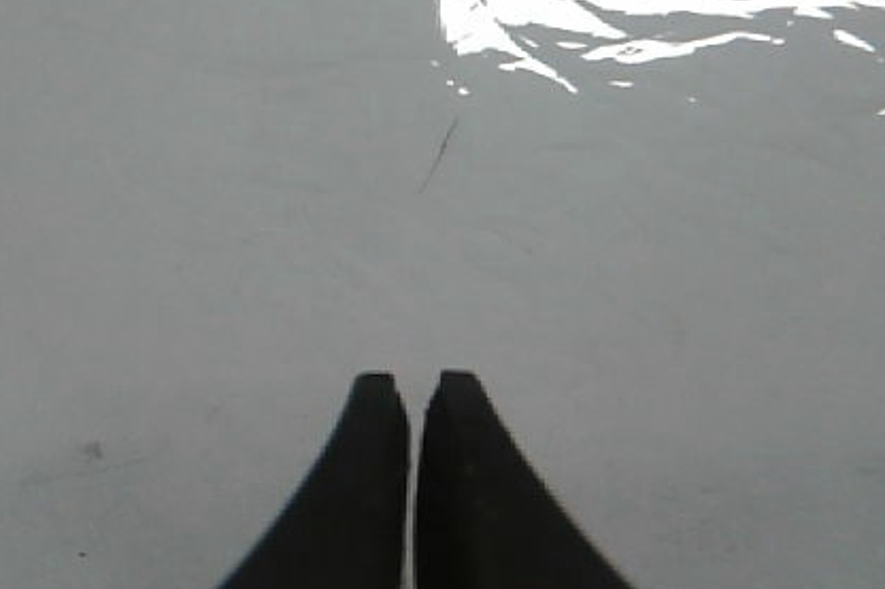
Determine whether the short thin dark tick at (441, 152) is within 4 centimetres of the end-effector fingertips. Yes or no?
no
